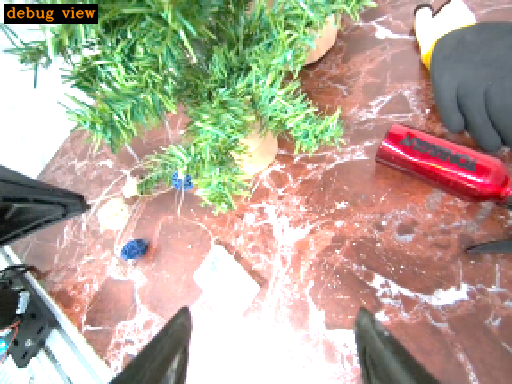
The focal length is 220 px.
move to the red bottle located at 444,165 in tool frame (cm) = right 17; up 1; forward 15
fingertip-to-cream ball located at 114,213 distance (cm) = 43
